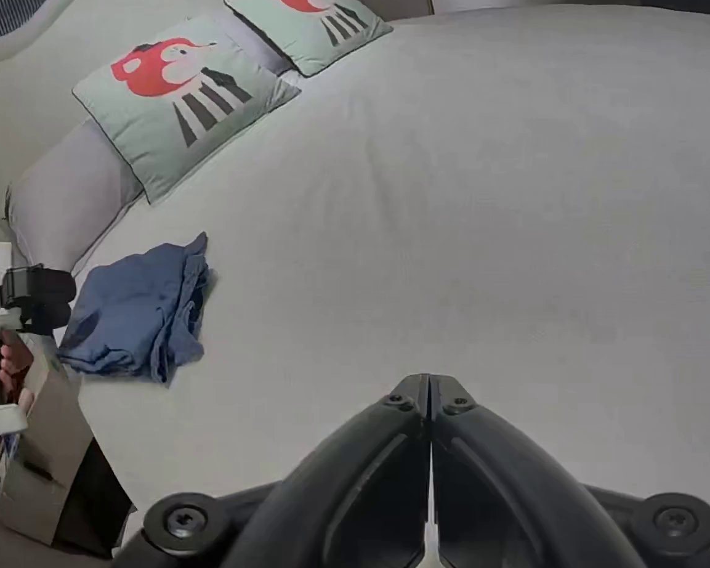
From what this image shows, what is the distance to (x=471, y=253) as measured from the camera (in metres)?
0.266

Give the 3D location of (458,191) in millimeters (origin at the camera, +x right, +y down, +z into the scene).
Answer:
(98, -88, 316)

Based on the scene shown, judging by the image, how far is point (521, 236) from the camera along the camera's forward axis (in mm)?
255

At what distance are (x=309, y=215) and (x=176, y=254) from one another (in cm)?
15.2

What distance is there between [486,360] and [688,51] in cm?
72.1

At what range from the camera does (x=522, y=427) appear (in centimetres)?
17.6

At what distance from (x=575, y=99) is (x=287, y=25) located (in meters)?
0.838

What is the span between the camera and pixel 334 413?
23.2 cm

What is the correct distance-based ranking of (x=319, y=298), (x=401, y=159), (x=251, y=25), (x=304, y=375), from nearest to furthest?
(x=304, y=375), (x=319, y=298), (x=401, y=159), (x=251, y=25)

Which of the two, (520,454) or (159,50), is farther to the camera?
(159,50)

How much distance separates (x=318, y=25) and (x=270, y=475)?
41.52 inches

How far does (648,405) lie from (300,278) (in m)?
0.291

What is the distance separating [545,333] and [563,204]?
5.04 inches

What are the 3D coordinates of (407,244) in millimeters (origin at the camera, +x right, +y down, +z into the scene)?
(46, -34, 300)

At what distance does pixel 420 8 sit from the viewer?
194.6cm

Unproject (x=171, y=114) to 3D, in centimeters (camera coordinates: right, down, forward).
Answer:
(-38.8, -31.2, 60.1)

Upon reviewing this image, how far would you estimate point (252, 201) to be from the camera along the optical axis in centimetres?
46.1

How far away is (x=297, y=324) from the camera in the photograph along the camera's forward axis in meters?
0.294

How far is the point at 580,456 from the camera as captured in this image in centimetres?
15.0

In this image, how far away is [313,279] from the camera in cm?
31.9

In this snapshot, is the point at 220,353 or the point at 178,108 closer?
the point at 220,353

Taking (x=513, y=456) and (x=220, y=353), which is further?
(x=220, y=353)

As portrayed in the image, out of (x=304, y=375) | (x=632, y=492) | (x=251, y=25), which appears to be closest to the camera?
(x=632, y=492)
